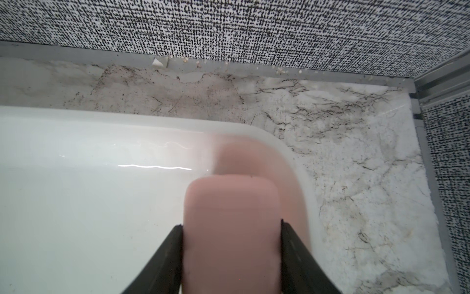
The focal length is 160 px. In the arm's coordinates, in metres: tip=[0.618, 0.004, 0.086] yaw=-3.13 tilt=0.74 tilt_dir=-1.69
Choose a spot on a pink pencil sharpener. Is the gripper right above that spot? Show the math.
Pink pencil sharpener: at (231, 198)
Spot straight below the gripper: (230, 236)
Gap right in the picture: about -0.002 m
Gap up in the picture: about 0.020 m
Picture right, in the arm's axes = (cos(yaw), sin(yaw)) = (cos(-3.13), sin(-3.13)) = (-1.000, -0.012)
Picture up, in the arm's axes = (-sin(yaw), cos(yaw)) = (0.012, -1.000)
Move = gap right * picture right + gap up * picture up = -0.002 * (-1.000, -0.012) + 0.020 * (0.012, -1.000) = (0.002, -0.020) m
Goal = tip + move = (0.618, 0.004) + (0.002, -0.020) = (0.620, -0.016) m
Length of the move = sqrt(0.002^2 + (-0.020)^2) = 0.02010 m
Lined up (within 0.02 m)? 0.02010 >= 0.02, so no
